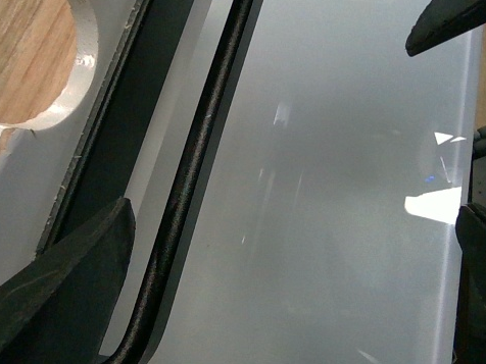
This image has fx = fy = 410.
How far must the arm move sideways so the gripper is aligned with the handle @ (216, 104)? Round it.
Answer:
2 centimeters left
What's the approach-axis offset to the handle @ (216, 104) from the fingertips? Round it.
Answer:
around 3 centimeters
